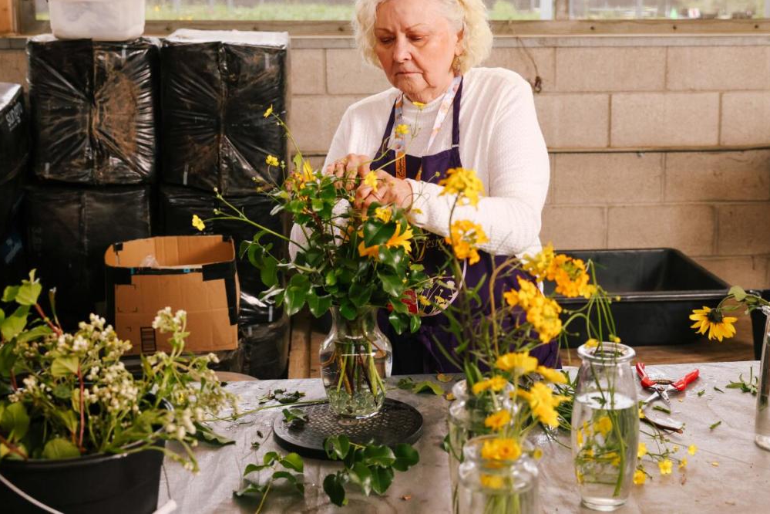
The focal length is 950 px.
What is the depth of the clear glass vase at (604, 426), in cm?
118.8
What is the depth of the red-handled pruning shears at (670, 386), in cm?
164.1
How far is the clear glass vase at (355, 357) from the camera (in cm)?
144.6
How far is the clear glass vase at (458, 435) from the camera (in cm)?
104.5
